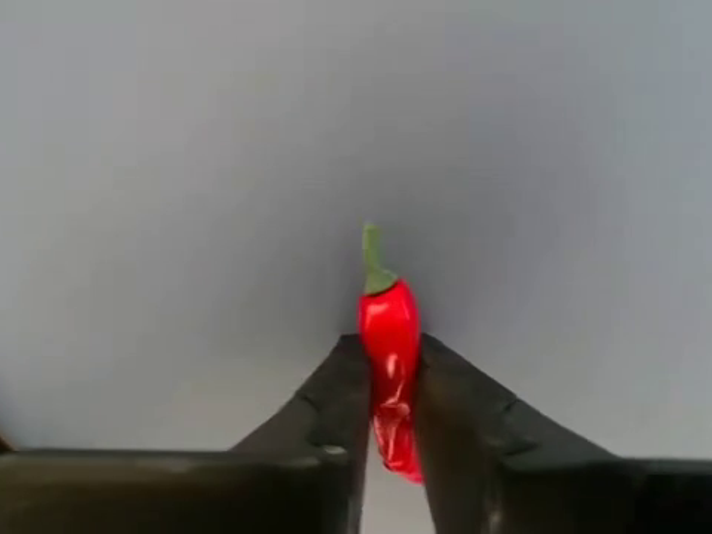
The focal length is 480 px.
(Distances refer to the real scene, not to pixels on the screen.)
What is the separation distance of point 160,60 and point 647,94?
0.095 meters

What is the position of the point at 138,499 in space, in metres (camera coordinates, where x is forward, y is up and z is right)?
(0.034, -0.017, -0.016)

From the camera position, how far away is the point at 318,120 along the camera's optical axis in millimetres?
97

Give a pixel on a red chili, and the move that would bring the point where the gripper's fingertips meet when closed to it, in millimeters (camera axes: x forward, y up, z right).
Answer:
[389,353], offset (-14, 3, 2)

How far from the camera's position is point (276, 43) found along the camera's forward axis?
92mm

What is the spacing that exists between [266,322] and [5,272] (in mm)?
65

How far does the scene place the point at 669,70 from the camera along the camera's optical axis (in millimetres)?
92

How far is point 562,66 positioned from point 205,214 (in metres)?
0.078

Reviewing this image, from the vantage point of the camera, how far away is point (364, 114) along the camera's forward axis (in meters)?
0.097

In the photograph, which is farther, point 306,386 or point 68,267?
point 68,267

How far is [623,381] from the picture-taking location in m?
0.117

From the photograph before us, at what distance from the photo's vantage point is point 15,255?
0.110 metres

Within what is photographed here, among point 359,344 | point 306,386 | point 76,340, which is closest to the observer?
point 306,386

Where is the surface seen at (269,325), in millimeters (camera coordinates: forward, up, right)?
(115, -14, -21)

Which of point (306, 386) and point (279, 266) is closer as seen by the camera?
point (306, 386)

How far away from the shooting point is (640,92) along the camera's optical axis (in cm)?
9.4

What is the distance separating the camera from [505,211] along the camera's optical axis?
10.3 cm

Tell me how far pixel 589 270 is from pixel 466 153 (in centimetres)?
3.8
